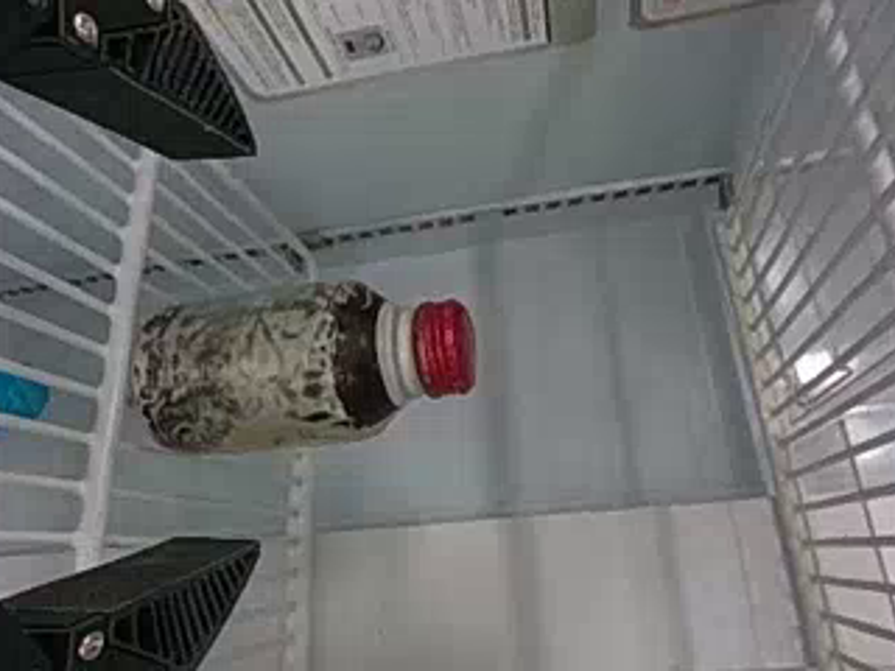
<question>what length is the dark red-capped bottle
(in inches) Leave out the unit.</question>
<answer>5.1</answer>
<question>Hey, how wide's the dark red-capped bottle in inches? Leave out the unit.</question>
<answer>2.3</answer>
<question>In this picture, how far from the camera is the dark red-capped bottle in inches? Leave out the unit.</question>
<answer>8.7</answer>
